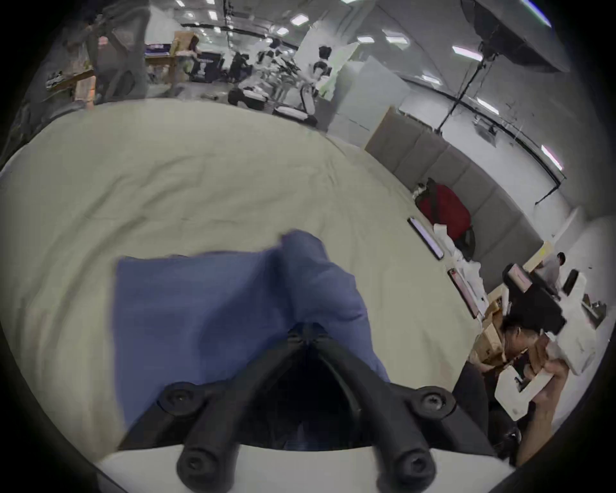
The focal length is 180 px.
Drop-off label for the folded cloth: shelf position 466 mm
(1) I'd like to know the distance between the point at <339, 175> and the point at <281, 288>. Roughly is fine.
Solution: Approx. 40 centimetres
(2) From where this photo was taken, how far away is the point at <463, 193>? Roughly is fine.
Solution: Approx. 59 centimetres
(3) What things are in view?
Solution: A cloth on a pale covered surface, a black gripper, a red bag, two phone-like devices, a grey padded panel, ceiling lights and a person's hand.
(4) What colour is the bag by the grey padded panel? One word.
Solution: Red
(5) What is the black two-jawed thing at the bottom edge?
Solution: A robot gripper
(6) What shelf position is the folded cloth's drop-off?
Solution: 466 mm
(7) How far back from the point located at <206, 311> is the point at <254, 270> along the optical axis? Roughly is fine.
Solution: Approx. 3 centimetres
